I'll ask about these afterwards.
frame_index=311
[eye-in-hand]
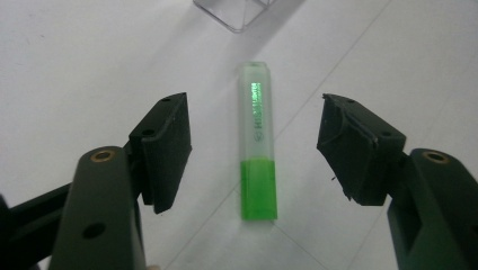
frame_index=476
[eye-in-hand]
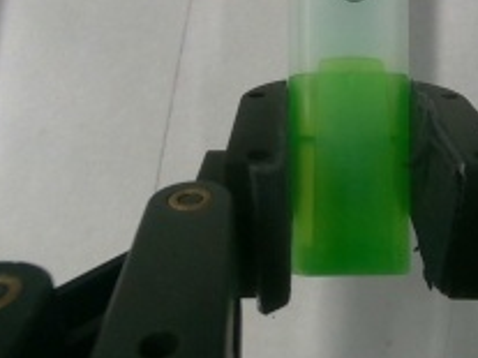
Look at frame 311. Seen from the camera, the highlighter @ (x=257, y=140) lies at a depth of 17 cm.
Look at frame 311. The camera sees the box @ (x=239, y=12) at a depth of 22 cm.
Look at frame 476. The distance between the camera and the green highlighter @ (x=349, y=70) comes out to 9 cm.
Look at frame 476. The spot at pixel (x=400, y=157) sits 9 cm from the camera.
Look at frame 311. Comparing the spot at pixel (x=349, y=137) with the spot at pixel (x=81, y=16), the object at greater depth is the spot at pixel (x=81, y=16).
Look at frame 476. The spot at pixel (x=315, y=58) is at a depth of 9 cm.
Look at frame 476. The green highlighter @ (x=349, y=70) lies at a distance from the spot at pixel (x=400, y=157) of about 2 cm.
